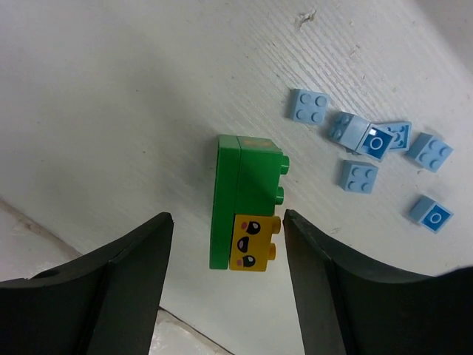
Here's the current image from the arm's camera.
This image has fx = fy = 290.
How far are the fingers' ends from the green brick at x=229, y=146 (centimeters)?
My estimate: 4 centimeters.
